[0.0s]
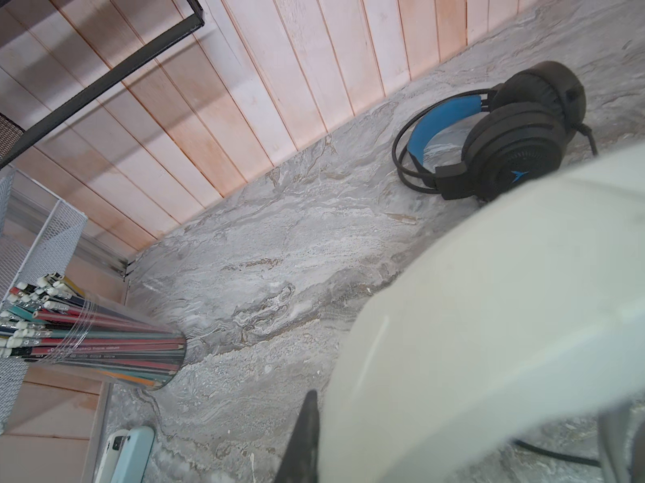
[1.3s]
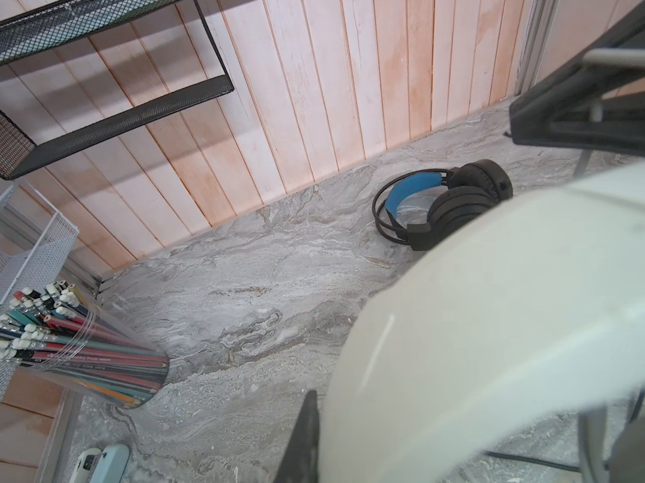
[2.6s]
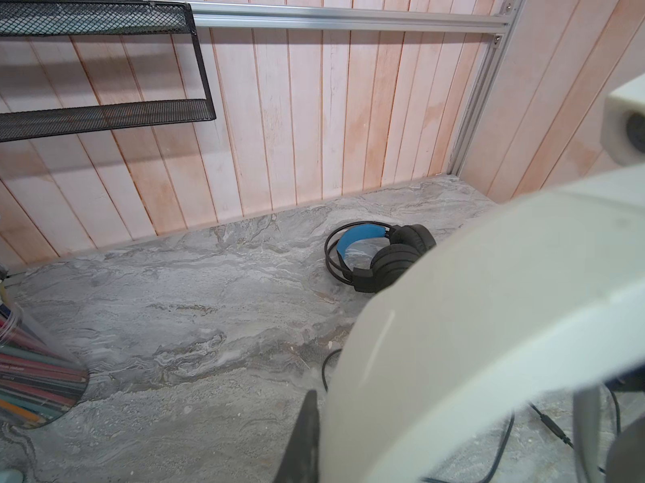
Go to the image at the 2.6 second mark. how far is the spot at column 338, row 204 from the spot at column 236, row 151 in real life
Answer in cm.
It comes to 27.9 centimetres.
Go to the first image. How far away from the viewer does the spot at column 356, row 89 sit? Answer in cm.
Approximately 58.4 centimetres.
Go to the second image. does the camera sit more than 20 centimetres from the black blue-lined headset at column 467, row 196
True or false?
true
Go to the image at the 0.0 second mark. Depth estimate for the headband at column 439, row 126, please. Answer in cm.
The depth is 43.8 centimetres.
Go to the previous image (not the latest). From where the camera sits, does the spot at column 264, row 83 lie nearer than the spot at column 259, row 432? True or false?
false
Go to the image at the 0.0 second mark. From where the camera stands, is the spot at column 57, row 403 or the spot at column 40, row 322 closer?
The spot at column 40, row 322 is in front.
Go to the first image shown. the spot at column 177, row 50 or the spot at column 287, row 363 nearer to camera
The spot at column 287, row 363, by the look of it.
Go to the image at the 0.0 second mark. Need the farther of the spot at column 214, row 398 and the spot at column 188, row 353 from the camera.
Farther: the spot at column 188, row 353
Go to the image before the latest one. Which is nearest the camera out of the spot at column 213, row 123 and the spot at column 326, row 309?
The spot at column 326, row 309 is the nearer one.
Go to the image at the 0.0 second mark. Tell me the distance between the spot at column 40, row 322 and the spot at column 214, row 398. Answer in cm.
Approximately 19.8 centimetres.
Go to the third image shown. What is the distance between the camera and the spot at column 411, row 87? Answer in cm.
I'd estimate 71.6 centimetres.
